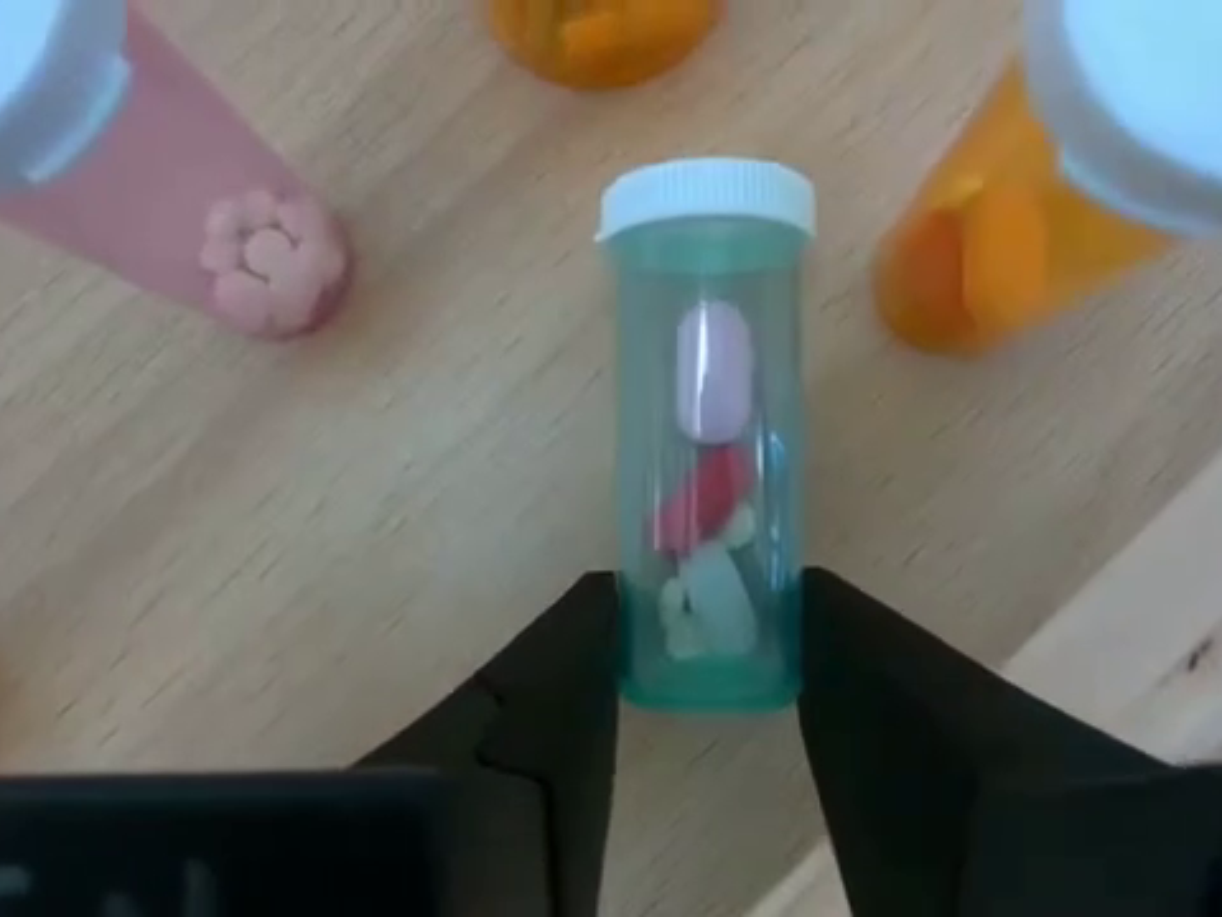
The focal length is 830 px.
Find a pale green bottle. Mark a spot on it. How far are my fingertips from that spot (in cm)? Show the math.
Where the fingertips would meet: pixel (700, 611), depth ≈ 11.0 cm
Pale green bottle: pixel (706, 434), depth ≈ 10.0 cm
Forward = object depth − fingertip depth = 10.0 − 11.0 = -1.0 cm
Right of the fingertips ≈ 0.0 cm
Down from the fingertips ≈ -2.3 cm
Straight-line distance = √(forward² + right² + down²) = √((-1.0)² + 0.0² + (-2.3)²) = 2.5 cm
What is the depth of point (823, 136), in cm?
11.5
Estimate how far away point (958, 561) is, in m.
0.110
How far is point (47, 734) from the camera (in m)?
0.113
